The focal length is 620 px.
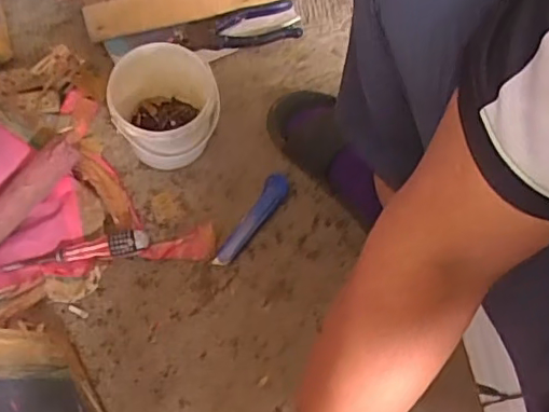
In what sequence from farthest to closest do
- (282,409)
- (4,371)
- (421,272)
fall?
(282,409) → (4,371) → (421,272)

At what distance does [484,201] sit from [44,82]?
0.628 m

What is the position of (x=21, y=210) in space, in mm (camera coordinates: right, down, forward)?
(-307, 6, 743)

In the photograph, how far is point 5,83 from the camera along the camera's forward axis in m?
0.781

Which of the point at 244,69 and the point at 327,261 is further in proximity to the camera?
the point at 244,69

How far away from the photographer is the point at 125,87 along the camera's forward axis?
30.26 inches

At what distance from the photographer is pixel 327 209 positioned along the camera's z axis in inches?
31.75

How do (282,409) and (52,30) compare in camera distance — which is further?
(52,30)

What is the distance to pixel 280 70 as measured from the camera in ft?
2.843

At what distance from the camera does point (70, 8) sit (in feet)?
2.829

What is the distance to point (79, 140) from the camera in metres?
0.796

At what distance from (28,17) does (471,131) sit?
2.420 feet

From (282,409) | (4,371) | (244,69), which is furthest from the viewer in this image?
(244,69)

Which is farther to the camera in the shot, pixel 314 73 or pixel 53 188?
pixel 314 73

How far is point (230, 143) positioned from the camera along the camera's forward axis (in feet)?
2.731

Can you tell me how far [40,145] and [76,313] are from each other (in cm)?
22.3

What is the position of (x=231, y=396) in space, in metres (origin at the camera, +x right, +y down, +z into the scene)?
(-0.050, 0.221, 0.720)

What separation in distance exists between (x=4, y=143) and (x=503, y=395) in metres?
0.639

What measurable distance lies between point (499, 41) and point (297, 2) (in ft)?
1.933

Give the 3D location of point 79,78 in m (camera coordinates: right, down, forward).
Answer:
(-0.256, -0.168, 0.808)

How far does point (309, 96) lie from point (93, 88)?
0.285 metres

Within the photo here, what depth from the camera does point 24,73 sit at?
2.614 feet

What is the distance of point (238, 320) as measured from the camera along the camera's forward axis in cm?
75.9
